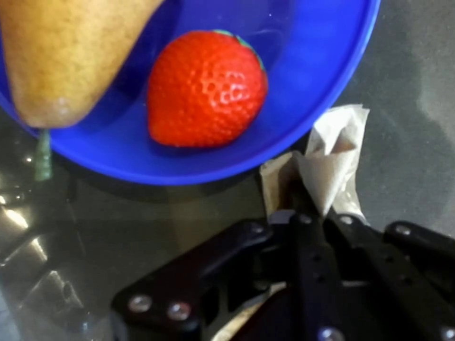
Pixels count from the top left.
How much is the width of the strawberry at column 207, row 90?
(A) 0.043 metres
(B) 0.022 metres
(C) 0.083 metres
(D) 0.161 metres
(A)

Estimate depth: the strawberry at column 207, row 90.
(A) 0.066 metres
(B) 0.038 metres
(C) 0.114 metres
(C)

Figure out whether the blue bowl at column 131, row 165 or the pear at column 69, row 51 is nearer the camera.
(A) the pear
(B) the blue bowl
(A)

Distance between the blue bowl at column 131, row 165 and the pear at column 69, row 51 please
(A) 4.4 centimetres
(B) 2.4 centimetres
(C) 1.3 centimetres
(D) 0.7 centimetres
(A)

